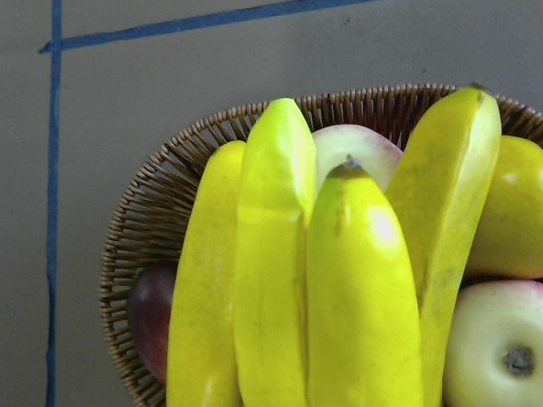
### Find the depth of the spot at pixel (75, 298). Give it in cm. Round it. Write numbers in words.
Thirty-four centimetres

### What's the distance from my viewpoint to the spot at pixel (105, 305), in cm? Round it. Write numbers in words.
Twenty-eight centimetres

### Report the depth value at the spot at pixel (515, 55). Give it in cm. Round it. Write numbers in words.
Twenty-seven centimetres

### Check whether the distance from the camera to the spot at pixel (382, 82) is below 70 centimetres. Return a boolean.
True

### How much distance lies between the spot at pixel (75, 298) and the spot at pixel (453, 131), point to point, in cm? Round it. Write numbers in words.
Thirty centimetres

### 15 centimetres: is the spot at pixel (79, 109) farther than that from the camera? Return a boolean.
True

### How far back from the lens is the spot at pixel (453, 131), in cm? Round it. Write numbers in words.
Eighteen centimetres

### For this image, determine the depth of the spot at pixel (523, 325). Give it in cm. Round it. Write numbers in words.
Nineteen centimetres

